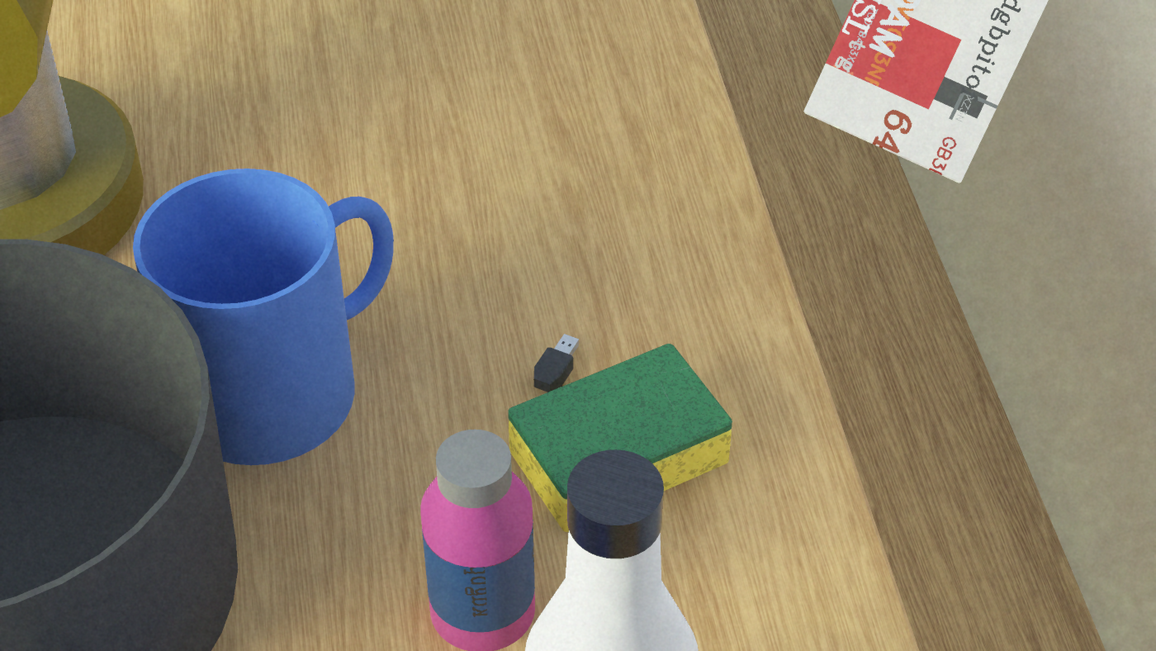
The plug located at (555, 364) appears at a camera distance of 94.3 cm.
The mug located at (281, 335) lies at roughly 85.8 cm from the camera.
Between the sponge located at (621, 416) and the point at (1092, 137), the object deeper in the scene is the point at (1092, 137).
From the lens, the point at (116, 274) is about 84.4 cm away.
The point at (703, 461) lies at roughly 90.1 cm from the camera.
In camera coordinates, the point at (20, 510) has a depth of 89.1 cm.
